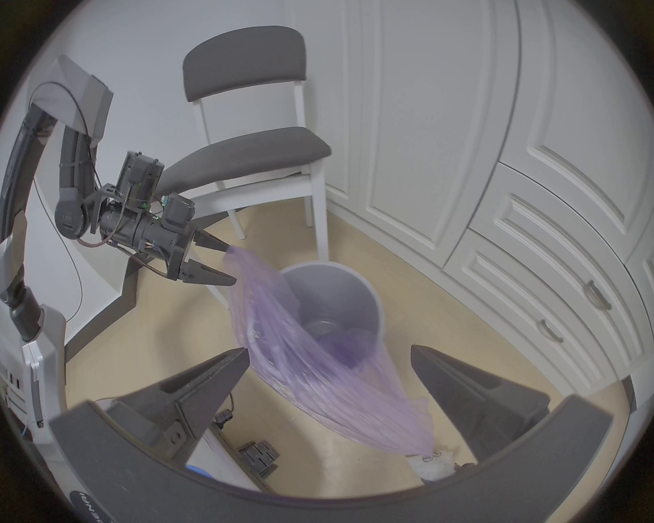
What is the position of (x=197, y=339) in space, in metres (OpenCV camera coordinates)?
(-0.429, 0.255, 0.471)

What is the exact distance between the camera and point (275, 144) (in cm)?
27.7

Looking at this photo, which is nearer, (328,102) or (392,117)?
(392,117)

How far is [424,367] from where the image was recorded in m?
0.08

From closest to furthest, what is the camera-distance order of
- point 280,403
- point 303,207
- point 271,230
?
1. point 280,403
2. point 271,230
3. point 303,207

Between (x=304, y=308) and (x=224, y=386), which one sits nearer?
(x=224, y=386)

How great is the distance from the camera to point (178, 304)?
557mm

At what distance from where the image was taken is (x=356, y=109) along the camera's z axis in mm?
444

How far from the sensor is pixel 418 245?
558 mm

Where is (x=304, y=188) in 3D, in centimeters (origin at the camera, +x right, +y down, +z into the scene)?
(-4.3, -13.8, 31.4)

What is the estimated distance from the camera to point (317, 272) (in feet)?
1.20

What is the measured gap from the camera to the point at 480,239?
1.219 ft

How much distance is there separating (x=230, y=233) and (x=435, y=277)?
944 millimetres

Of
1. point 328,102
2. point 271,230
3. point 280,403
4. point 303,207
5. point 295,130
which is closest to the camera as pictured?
point 280,403

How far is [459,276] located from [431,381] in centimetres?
55.2

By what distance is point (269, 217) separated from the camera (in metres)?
0.90

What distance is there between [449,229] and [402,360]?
39.2cm

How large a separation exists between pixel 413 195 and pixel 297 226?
536 millimetres

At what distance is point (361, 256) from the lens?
68.9cm

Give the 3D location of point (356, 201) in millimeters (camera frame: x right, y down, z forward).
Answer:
(121, -248, 695)

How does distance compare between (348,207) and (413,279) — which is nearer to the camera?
(413,279)

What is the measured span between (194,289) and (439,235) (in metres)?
0.90

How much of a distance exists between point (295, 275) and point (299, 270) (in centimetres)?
1.5
